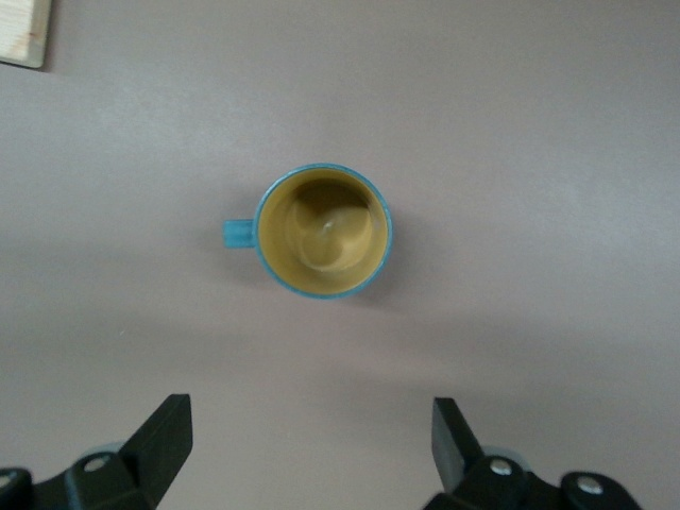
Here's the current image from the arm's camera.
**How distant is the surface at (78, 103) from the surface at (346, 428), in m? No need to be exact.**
0.36

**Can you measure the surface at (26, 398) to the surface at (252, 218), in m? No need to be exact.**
0.26

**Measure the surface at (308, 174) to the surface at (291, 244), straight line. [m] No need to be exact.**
0.07

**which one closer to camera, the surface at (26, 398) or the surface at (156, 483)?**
surface at (156, 483)

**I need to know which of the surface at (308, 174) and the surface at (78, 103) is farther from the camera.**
surface at (78, 103)

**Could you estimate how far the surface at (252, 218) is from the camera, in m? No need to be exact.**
0.34

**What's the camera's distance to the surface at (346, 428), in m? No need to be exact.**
0.36

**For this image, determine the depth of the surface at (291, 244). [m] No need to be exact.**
0.33

